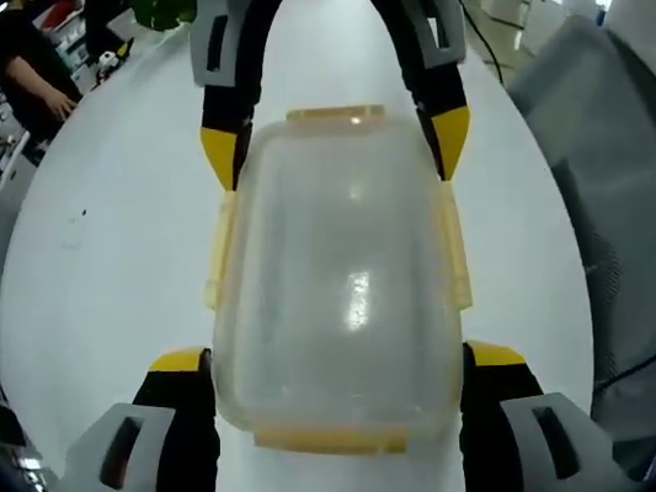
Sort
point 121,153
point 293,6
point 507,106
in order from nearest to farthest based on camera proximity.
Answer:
point 507,106, point 121,153, point 293,6

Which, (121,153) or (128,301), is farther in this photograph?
(121,153)

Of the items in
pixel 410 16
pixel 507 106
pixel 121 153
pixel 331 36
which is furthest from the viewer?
pixel 331 36

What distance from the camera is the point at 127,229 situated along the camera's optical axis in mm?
226

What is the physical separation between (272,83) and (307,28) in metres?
0.197

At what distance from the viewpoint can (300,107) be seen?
0.255 metres

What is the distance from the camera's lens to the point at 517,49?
5.251 ft

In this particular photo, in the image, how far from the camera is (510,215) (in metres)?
0.184

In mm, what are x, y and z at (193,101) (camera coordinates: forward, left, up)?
(297, 196, 204)

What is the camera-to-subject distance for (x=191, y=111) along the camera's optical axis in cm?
28.7

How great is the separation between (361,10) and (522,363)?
2.022 feet

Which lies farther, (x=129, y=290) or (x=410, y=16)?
(x=129, y=290)

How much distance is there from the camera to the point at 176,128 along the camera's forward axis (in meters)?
0.277

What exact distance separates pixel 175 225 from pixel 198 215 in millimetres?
28

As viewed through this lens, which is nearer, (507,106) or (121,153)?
(507,106)

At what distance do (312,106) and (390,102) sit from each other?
8.6 cm

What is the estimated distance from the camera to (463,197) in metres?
0.195

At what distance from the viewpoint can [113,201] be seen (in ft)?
0.812

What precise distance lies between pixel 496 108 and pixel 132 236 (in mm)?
440

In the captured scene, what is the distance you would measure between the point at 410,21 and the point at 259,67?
0.239 feet

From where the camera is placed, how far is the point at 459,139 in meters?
0.115

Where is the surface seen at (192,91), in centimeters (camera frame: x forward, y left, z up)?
(31.0, 21.2, 23.3)

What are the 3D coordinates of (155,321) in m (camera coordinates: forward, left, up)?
(0.186, 0.151, -0.069)
